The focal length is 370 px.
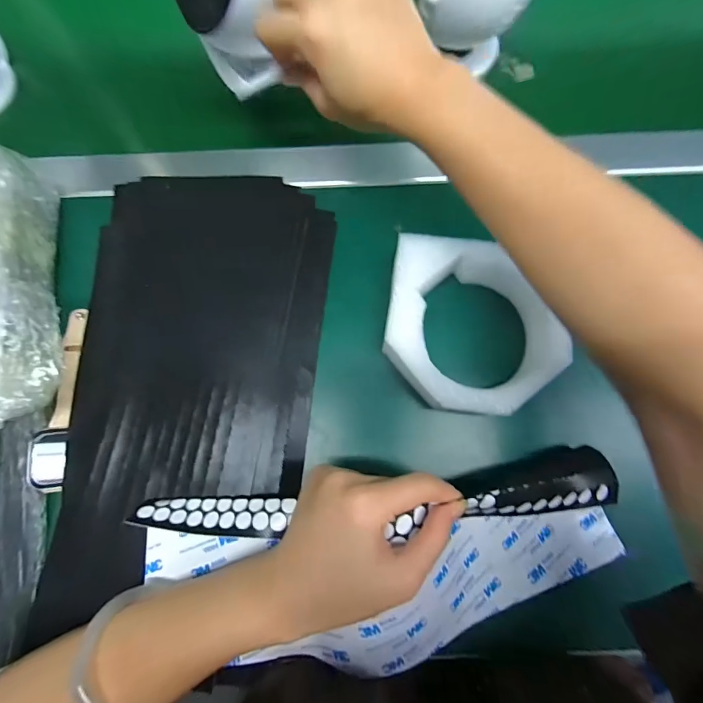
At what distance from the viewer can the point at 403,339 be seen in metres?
0.248

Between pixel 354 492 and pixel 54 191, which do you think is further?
pixel 54 191

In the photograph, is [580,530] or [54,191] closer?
[580,530]

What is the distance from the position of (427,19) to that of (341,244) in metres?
0.180

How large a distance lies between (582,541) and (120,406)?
0.341 m

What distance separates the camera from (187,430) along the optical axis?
29.9cm

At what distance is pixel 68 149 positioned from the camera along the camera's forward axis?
0.724 metres

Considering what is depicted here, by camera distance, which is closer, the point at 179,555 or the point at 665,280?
the point at 665,280

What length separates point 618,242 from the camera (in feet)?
0.535

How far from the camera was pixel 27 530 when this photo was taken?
24.2 cm

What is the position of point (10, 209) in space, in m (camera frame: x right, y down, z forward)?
(-0.240, -0.100, 0.260)

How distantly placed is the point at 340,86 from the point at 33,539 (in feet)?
1.123

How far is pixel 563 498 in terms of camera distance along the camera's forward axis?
222mm

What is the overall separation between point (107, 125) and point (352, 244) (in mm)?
763

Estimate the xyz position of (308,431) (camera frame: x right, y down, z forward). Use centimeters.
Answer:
(-3.2, 5.8, 26.9)

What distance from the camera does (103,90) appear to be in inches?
27.80

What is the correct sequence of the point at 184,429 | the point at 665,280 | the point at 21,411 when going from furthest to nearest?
the point at 184,429
the point at 21,411
the point at 665,280

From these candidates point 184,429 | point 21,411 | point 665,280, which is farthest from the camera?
point 184,429

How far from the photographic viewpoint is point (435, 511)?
0.195 metres

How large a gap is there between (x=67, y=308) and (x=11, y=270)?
45mm

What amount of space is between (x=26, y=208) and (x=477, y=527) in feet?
1.265

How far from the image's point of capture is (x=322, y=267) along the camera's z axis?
11.51 inches

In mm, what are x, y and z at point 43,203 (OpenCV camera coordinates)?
(-242, -117, 290)
